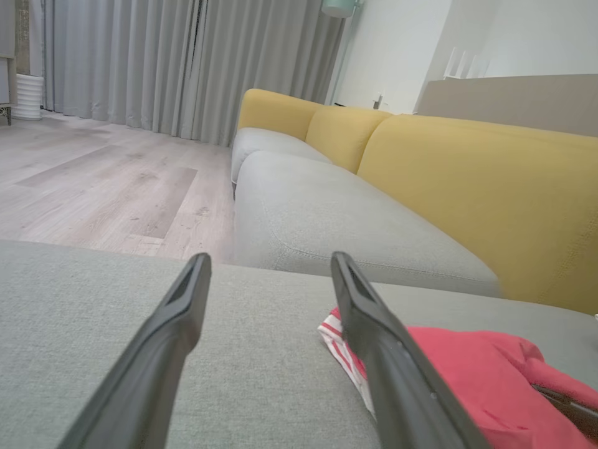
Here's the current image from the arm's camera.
Prompt: Would the yellow-backed sofa at <492, 181> be farther from the viewpoint than the garment at <468, 367>? True or false?
Response: True

Prompt: farther from camera: the spot at <338, 219> or the spot at <5, 130>?
Response: The spot at <5, 130>

Prompt: What is the depth value of the spot at <488, 390>? No need to be exact.
Response: 22 cm

